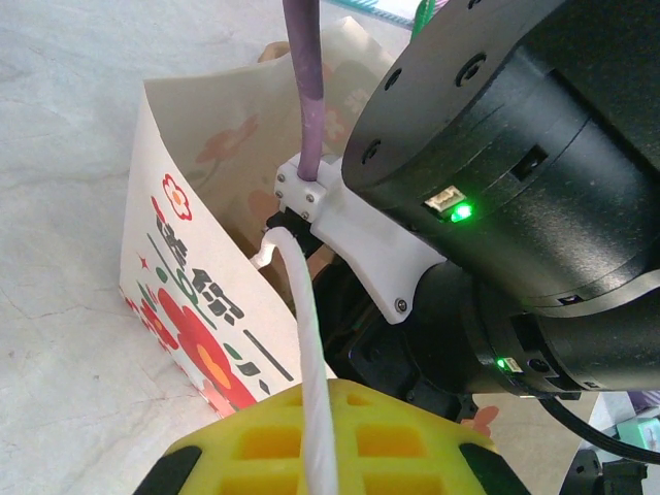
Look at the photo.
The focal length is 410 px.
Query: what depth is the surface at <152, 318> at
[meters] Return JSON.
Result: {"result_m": 0.309}
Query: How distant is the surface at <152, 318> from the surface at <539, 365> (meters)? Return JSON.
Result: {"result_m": 0.271}
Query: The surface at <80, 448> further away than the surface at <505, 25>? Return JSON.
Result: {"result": true}
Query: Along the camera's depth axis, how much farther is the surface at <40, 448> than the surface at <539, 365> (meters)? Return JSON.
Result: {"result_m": 0.158}
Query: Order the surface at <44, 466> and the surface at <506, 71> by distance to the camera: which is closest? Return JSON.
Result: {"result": "surface at <506, 71>"}
